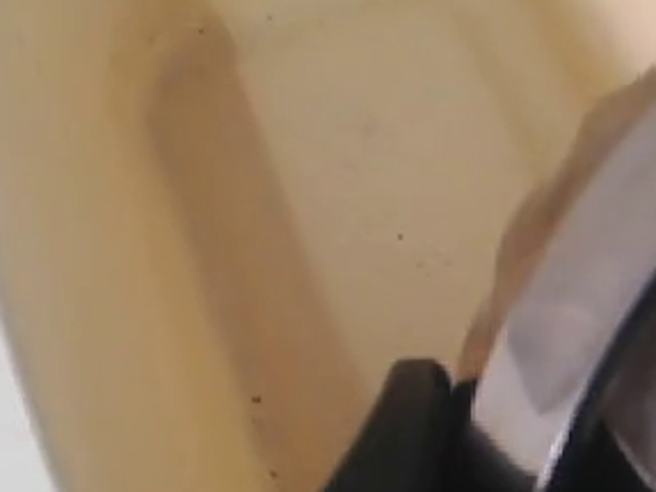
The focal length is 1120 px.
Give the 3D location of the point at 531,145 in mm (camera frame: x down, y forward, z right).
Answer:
(-35, 389, 71)

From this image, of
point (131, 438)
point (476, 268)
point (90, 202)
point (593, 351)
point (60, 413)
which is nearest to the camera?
point (593, 351)

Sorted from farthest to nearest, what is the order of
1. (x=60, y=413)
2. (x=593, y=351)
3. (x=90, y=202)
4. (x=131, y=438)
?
(x=90, y=202), (x=131, y=438), (x=60, y=413), (x=593, y=351)

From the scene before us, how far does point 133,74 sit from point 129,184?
0.147 feet

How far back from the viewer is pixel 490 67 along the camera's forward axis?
0.40m

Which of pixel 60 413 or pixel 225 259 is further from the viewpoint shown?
pixel 225 259

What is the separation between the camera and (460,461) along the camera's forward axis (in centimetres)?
9.8

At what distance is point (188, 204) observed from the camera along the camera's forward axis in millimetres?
400

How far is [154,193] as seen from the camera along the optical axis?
0.40 meters

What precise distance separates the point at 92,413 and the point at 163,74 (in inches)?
7.48

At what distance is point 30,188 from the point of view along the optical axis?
0.907 ft

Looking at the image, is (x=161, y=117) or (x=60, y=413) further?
(x=161, y=117)

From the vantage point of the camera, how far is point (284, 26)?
1.382ft

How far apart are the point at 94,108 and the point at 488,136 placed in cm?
13.3

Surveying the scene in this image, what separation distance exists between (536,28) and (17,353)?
230 mm

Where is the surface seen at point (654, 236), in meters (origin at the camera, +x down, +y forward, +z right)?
(-0.001, 0.091, 0.027)

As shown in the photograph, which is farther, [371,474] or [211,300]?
[211,300]

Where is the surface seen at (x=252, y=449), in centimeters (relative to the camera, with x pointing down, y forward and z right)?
(6.3, 36.7, -2.3)

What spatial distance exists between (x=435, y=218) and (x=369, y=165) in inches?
1.23

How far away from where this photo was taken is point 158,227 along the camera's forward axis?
38.9 centimetres

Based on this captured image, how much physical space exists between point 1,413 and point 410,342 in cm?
13.6

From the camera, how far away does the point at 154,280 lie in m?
0.36

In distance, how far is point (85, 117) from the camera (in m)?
0.34
